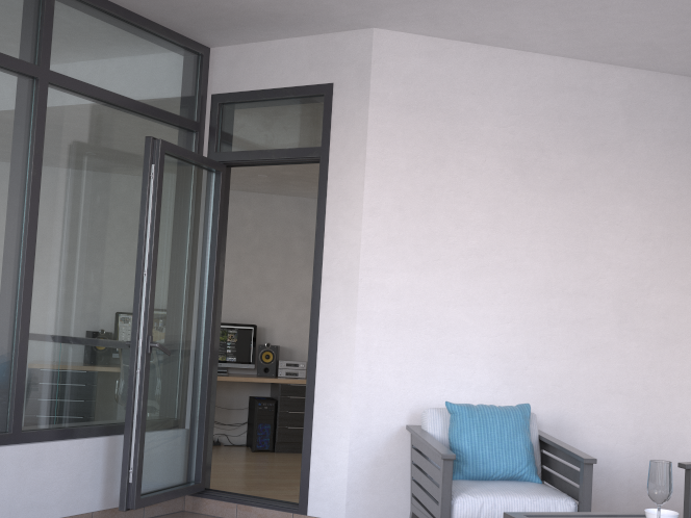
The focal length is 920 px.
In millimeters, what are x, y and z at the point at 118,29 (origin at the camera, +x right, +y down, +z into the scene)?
(-1272, -1286, 5294)

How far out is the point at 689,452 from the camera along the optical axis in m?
5.65

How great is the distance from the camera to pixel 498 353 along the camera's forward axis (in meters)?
5.38

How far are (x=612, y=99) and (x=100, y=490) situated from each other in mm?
3794

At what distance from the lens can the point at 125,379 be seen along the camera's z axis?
5349 millimetres

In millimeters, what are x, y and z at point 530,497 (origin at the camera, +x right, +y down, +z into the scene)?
(912, 1180, 4486)

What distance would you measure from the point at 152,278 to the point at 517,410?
2107 millimetres

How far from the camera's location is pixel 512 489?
4.57 m

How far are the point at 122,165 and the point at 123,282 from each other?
0.66 metres

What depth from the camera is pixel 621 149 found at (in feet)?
18.6

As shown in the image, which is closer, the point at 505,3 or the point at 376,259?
the point at 505,3

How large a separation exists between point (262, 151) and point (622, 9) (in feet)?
7.30

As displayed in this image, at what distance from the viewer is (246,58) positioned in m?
5.78

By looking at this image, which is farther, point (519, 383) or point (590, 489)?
point (519, 383)

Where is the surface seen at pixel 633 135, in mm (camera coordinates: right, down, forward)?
(1791, -768, 5687)

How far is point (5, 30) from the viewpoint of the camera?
15.3 ft

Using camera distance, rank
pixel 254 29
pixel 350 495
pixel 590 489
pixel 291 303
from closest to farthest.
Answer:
1. pixel 590 489
2. pixel 350 495
3. pixel 254 29
4. pixel 291 303

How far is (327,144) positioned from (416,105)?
565 millimetres

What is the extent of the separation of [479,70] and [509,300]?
137 cm

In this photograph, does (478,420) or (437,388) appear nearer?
(478,420)

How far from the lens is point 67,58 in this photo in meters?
4.98

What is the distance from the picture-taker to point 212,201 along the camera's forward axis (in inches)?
226

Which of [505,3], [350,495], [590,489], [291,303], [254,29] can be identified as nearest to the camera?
[590,489]
